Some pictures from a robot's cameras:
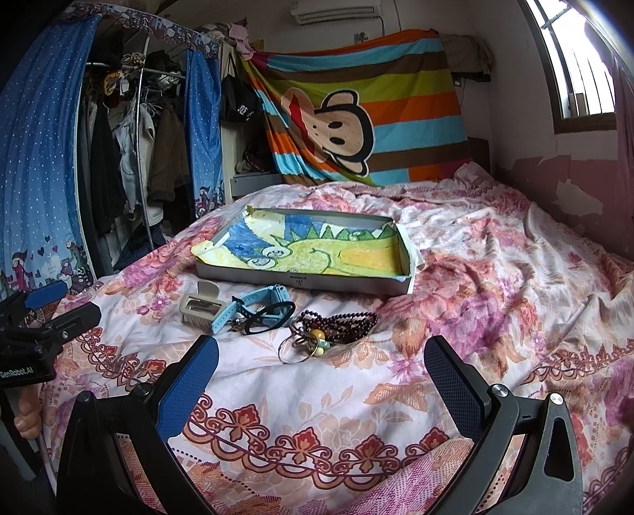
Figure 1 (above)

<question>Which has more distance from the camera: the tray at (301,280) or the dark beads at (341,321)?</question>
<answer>the tray</answer>
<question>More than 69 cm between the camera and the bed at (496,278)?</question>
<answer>no</answer>
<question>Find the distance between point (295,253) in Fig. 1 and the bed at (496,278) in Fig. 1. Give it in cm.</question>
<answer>approx. 35.9 cm</answer>
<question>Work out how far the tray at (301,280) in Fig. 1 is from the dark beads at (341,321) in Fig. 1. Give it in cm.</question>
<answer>approx. 8.7 cm</answer>
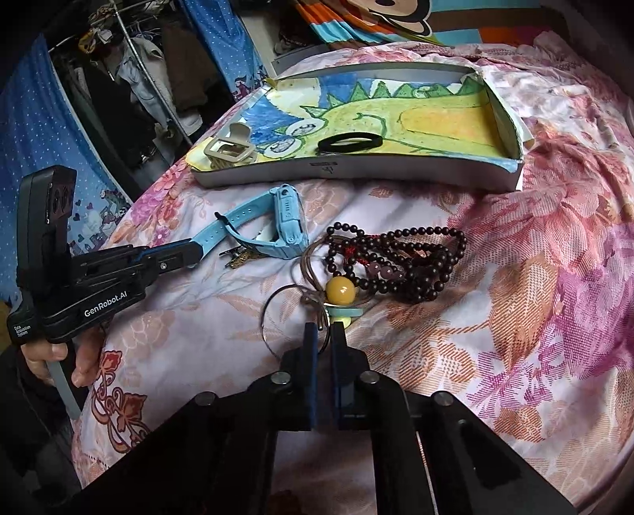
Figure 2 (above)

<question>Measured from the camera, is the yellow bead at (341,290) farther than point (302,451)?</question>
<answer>yes</answer>
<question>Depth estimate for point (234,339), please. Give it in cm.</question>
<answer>approx. 13.5 cm</answer>
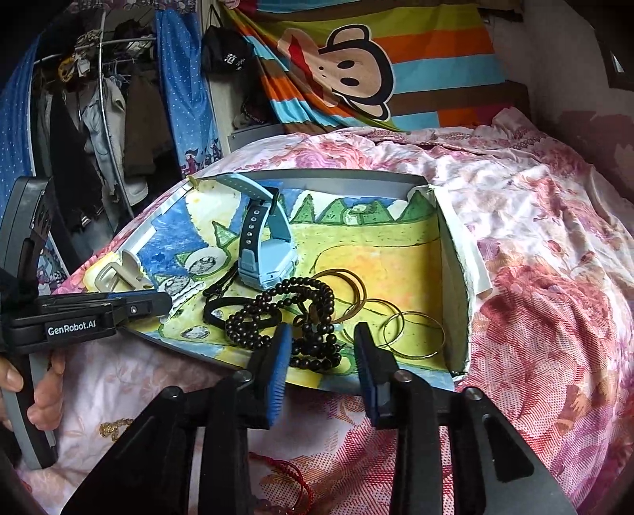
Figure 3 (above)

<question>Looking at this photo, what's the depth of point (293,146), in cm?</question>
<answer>approx. 54.5 cm</answer>
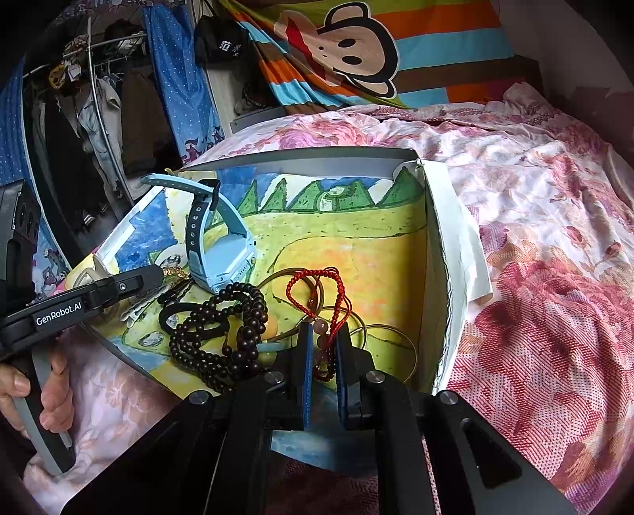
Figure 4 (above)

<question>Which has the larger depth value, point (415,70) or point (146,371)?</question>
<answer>point (415,70)</answer>
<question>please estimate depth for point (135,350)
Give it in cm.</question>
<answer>approx. 12.6 cm</answer>
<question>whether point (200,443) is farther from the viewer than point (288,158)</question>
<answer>no</answer>
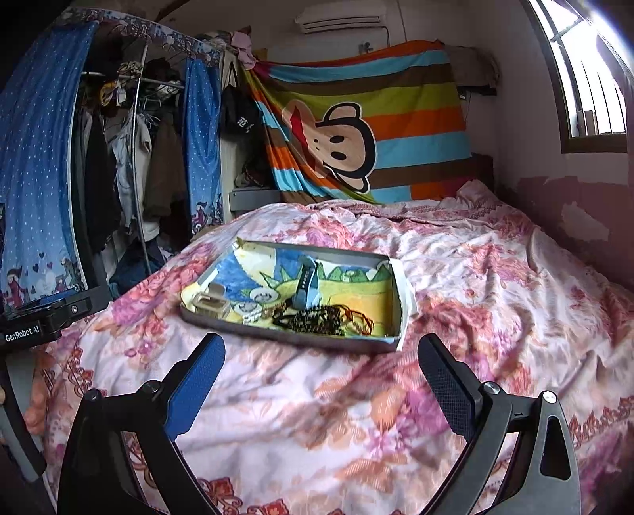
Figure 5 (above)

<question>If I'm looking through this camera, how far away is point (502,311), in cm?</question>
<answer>approx. 32.7 cm</answer>
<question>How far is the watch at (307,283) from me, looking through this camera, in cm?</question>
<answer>approx. 38.8 cm</answer>
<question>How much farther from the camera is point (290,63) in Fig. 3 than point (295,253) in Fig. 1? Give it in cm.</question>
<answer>61.8 cm</answer>
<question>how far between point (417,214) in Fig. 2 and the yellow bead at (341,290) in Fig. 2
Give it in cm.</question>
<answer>approx. 9.5 cm</answer>
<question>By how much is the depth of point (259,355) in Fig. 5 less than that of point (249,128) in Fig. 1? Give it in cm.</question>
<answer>125.1 cm</answer>
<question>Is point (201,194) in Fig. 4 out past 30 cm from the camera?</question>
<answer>no</answer>
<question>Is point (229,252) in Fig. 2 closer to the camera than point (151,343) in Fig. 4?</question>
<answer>no</answer>
